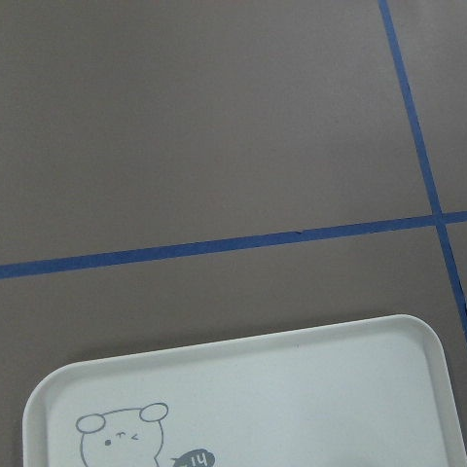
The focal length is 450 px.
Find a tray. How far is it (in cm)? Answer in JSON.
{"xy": [350, 394], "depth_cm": 35.6}
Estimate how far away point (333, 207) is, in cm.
39.5
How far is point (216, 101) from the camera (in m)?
0.396
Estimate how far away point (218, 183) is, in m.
0.377
